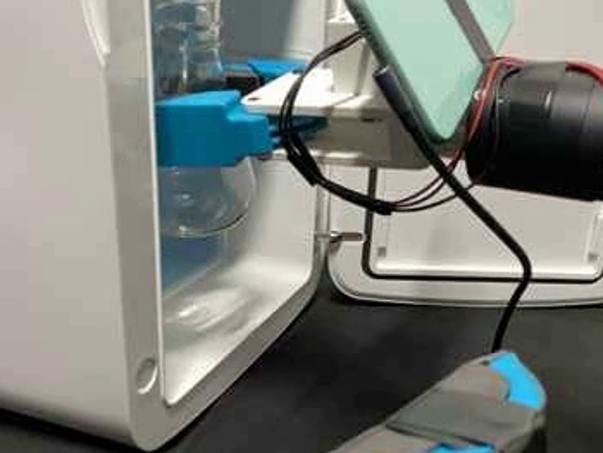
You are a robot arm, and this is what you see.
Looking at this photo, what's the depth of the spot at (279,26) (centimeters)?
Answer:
approx. 56.6 centimeters
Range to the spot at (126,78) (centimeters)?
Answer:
approx. 35.1 centimeters
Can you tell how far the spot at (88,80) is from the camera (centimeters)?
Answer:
approx. 34.6 centimeters
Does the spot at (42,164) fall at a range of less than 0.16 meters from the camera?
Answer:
nope
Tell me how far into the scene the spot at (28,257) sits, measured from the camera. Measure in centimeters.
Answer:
approx. 38.9 centimeters
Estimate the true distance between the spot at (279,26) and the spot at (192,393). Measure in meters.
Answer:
approx. 0.267 meters
